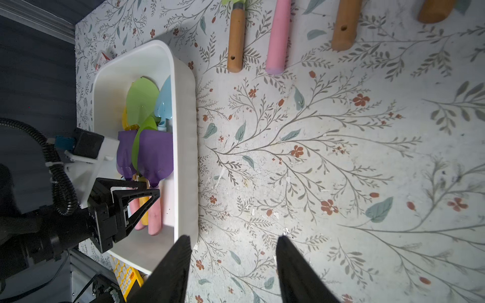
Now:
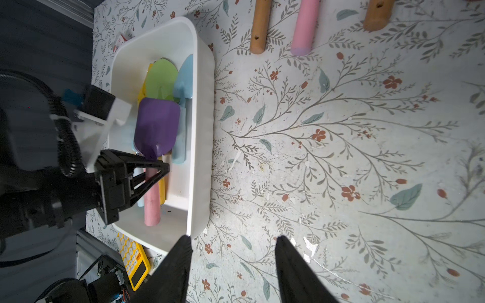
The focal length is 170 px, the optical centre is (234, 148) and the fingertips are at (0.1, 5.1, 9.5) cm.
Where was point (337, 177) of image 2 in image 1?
[316, 192]
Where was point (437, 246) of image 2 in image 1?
[409, 255]
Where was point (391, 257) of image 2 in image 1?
[369, 268]
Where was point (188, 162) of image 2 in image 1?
[173, 181]
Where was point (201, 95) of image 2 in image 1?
[181, 117]
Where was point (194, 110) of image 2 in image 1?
[175, 133]
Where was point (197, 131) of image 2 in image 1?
[179, 152]
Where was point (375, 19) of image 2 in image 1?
[341, 41]
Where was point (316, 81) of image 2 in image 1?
[292, 99]
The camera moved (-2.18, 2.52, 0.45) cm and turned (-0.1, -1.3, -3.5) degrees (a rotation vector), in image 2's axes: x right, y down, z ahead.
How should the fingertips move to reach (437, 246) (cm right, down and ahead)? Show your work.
In image 1: (409, 255)
Lens distortion: small
With the camera's turn undone = (409, 255) rotated by (0.1, 1.3, 3.5) degrees = (410, 268)
Shift in x = 410 − 437 = -27 px
Pixels from centre = 410 − 234 = 176 px
Depth = (focal length × move right − pixels from centre × move ahead) / shift = (170 × (-2.18) − 176 × 0.45) / (-27) = (-370.6 − 79.2) / (-27) = -449.8 / (-27) = 16.7 cm
Right of the camera ≈ 19.9 cm
Down from the camera ≈ 8.9 cm
From the fingertips = (right, down, depth) − fingertips = (19.9, 8.9, 16.7) − (0.1, 5.1, 9.5) = (19.8, 3.8, 7.2) cm
Between the fingers? no
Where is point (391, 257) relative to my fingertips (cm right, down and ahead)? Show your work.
In image 1: (369, 268)
Lens distortion: small
With the camera's turn undone = (369, 268) rotated by (0.1, 1.3, 3.5) degrees = (367, 278)
Shift in x = 367 − 391 = -24 px
Pixels from centre = 367 − 234 = 133 px
Depth = (focal length × move right − pixels from centre × move ahead) / shift = (170 × (-2.18) − 133 × 0.45) / (-24) = (-370.6 − 59.85) / (-24) = -430.45 / (-24) = 17.9 cm
Right of the camera ≈ 16.5 cm
Down from the camera ≈ 10.7 cm
From the fingertips = (right, down, depth) − fingertips = (16.5, 10.7, 17.9) − (0.1, 5.1, 9.5) = (16.4, 5.6, 8.4) cm
Between the fingers? no
